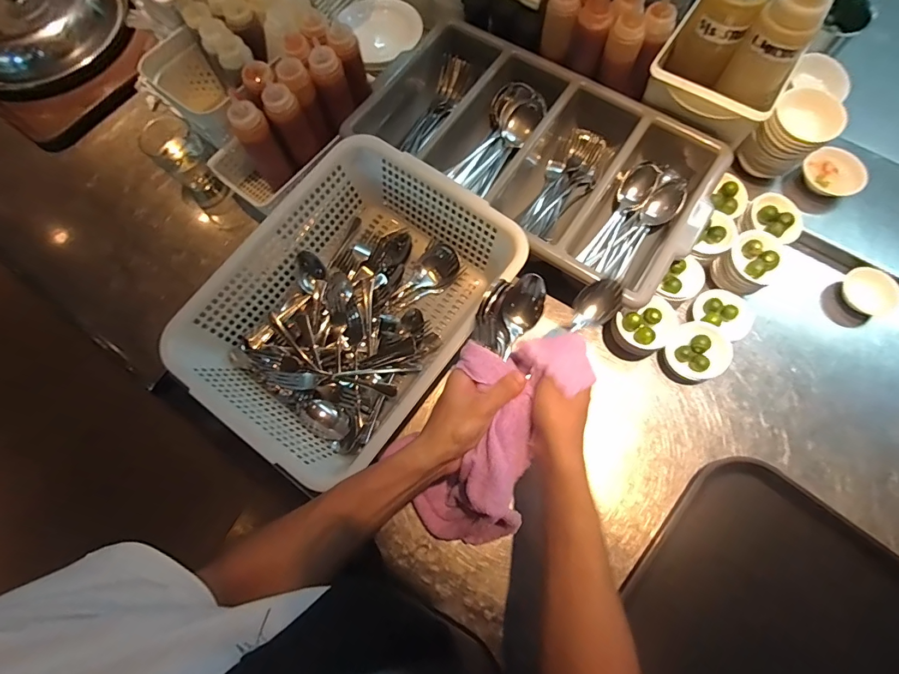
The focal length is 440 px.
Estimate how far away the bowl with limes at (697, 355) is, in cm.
59.0
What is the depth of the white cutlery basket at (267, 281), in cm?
57.7
